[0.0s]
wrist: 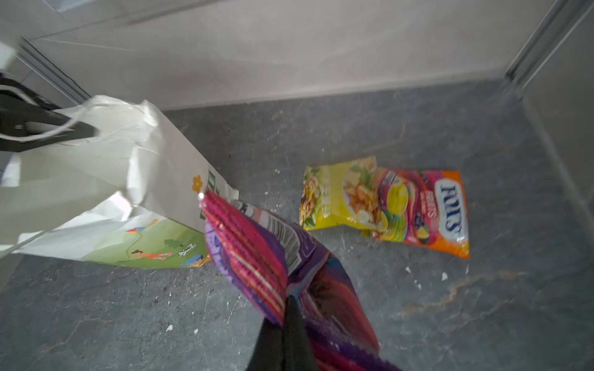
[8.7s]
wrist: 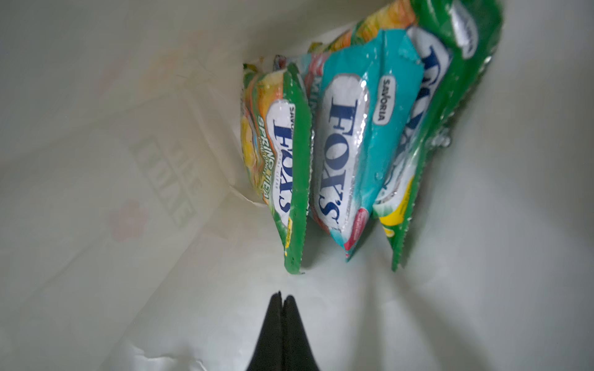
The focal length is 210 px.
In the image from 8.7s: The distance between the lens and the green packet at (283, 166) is 164 millimeters.
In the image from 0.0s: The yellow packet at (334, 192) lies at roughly 353 millimeters from the camera.
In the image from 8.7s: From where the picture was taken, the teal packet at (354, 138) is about 129 millimeters away.
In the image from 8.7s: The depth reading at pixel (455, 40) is 96 millimeters.
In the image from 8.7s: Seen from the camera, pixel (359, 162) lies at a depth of 133 millimeters.
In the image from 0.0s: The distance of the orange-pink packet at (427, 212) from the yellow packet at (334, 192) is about 140 millimeters.
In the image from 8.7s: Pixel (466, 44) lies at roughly 95 millimeters from the camera.
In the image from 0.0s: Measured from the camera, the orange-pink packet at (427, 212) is 314 millimeters away.
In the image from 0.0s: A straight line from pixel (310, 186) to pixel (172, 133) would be 235 millimeters long.
